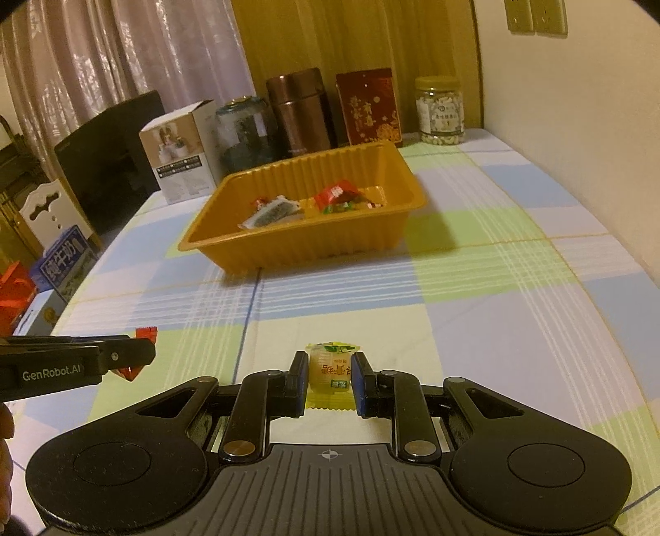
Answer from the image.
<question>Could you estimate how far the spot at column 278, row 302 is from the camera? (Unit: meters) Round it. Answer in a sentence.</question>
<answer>Seen from the camera, the spot at column 278, row 302 lies at a depth of 0.31 m.</answer>
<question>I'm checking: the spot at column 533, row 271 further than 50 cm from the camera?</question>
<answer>No.</answer>
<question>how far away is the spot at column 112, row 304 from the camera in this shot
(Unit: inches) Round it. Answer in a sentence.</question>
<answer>Seen from the camera, the spot at column 112, row 304 lies at a depth of 15 in.</answer>
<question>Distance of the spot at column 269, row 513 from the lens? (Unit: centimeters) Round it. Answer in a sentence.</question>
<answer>The range from the camera to the spot at column 269, row 513 is 4 cm.</answer>
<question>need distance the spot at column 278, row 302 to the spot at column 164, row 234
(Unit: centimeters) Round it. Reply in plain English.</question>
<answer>Straight-line distance, the spot at column 278, row 302 to the spot at column 164, row 234: 32 cm.</answer>
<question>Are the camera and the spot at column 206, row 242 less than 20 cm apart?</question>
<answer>No.</answer>
